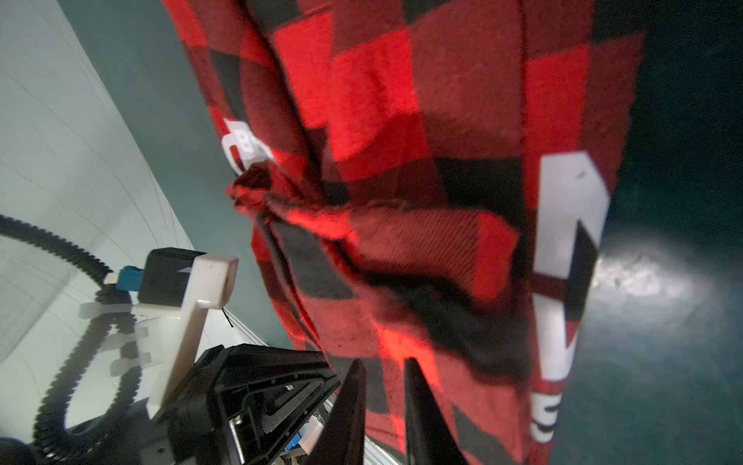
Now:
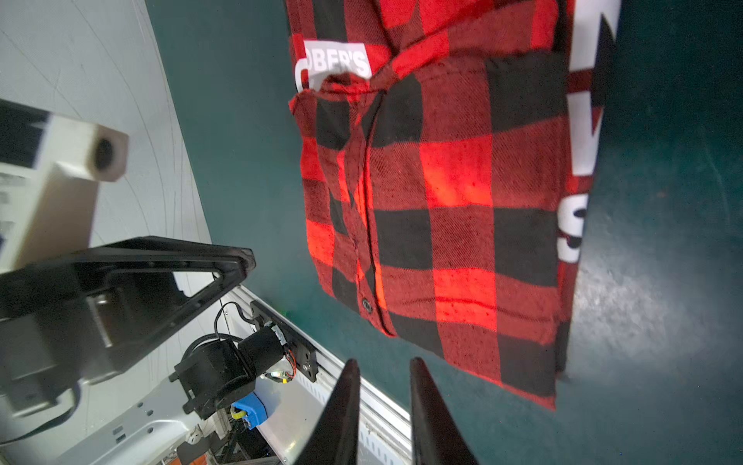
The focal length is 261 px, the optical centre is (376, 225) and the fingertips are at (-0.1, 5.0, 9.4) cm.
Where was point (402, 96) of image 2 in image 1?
[308, 248]
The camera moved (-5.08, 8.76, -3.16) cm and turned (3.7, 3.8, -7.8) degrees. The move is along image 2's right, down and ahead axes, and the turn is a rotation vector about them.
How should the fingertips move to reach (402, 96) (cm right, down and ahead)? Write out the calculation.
Same point in image 1: (308, 248)
Lens distortion: small
With the camera's turn undone = (308, 248) rotated by (-3.7, -3.8, 7.8) degrees = (285, 255)
Parallax in y = 255 - 96 = 159 px
Pixels from centre = 255 - 225 = 30 px
Depth = (focal length · move down - pixels from centre · move ahead) / parallax = (261 · 8.76 - 30 · (-3.16)) / 159 = (2286.36 - (-94.8)) / 159 = 2381.16 / 159 = 15.0 cm
Right of the camera ≈ 1.5 cm
Down from the camera ≈ -7.0 cm
Offset = (right, down, depth) - fingertips = (1.5, -7.0, 15.0) - (-0.1, 5.0, 9.4) = (1.6, -12.0, 5.6) cm
Between the fingers? no
